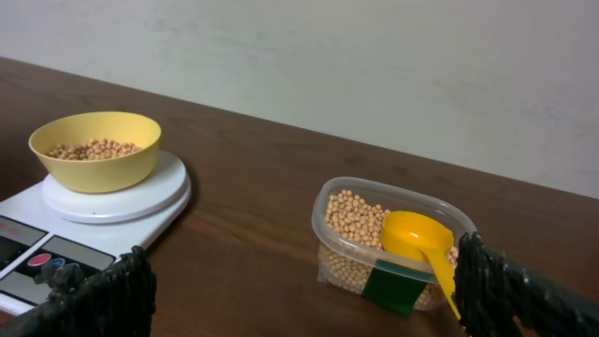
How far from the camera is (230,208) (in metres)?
0.382

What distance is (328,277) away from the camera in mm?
297

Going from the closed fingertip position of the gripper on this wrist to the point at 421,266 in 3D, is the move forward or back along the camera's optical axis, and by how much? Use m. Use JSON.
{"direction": "forward", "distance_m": 0.154}

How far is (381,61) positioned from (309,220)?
334mm

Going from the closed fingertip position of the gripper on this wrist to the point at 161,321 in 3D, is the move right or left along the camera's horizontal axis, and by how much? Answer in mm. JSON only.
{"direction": "left", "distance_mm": 111}

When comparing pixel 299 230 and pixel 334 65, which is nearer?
pixel 299 230

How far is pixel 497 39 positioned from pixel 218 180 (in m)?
0.502

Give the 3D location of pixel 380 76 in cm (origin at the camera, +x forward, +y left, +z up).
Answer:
(55.8, -15.4, 16.7)

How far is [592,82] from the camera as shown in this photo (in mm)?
500

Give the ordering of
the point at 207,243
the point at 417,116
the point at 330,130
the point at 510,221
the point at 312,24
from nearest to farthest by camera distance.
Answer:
the point at 207,243 < the point at 510,221 < the point at 312,24 < the point at 417,116 < the point at 330,130

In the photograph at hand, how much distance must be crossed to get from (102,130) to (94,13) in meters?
0.402

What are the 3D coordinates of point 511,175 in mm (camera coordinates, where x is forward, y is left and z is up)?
(597, -426, -17)

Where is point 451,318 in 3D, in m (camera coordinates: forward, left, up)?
(0.290, -0.149, -0.146)

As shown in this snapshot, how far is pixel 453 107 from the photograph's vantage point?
55.9 centimetres

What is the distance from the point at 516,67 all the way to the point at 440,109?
0.133 metres

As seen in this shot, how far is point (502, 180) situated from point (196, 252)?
570 mm

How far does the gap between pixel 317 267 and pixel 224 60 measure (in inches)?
17.84

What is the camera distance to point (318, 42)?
0.551 m

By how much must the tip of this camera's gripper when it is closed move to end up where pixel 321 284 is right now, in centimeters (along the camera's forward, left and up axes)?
(20.9, -2.5, -8.2)

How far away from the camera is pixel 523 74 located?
51.3cm

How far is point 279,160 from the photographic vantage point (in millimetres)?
502

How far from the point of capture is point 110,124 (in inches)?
14.31

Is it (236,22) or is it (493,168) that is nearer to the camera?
(236,22)

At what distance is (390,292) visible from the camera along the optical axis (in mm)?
273

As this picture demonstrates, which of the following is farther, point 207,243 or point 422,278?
point 207,243

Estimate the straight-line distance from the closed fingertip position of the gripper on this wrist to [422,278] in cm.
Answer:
19.2

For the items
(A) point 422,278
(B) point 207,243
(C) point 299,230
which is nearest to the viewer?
(A) point 422,278
